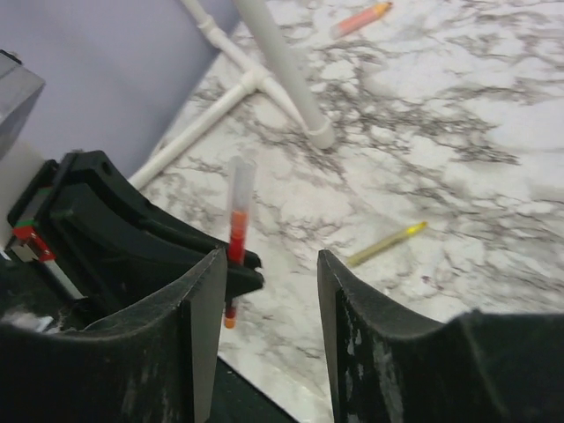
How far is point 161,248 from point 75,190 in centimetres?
5.0

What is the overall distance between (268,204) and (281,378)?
0.230 metres

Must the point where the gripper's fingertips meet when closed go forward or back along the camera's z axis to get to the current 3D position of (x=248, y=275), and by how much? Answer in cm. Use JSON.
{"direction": "forward", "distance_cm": 6.3}

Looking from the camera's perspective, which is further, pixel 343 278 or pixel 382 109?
pixel 382 109

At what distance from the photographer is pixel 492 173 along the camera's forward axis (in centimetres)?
39.9

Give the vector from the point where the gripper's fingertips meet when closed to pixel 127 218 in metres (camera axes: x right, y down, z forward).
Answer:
(-0.078, -0.017, 0.035)

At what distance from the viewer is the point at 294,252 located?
0.461 m

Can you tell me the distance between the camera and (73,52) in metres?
0.523

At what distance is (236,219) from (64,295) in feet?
0.299

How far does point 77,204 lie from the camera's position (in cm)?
14.9

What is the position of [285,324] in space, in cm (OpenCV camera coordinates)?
(0.2, 13.8, 43.0)

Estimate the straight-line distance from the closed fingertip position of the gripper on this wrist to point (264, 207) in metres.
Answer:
0.358

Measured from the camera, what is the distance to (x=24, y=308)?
16.8cm

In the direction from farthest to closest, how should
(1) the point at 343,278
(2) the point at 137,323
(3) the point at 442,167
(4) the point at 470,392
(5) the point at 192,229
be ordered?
(3) the point at 442,167
(5) the point at 192,229
(1) the point at 343,278
(2) the point at 137,323
(4) the point at 470,392

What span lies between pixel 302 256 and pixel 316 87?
10.86 inches

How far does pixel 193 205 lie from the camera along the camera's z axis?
56.0 centimetres

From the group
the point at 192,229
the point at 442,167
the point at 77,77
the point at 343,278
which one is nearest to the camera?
the point at 343,278

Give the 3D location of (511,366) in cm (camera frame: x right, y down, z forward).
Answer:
(2.1, 1.4, 3.1)

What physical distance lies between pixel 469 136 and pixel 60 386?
475 mm

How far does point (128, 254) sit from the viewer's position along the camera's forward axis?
0.167 m

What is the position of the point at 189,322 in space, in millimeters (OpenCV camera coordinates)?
(-26, 29, 93)

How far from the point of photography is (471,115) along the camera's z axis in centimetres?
43.4

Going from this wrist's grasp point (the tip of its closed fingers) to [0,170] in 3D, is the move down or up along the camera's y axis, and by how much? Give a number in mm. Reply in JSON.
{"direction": "up", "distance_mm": 38}

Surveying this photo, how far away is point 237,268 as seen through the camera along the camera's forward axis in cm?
20.8

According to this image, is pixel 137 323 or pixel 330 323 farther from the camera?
pixel 330 323

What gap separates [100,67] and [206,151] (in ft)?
0.713

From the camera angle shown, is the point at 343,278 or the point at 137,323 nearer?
the point at 137,323
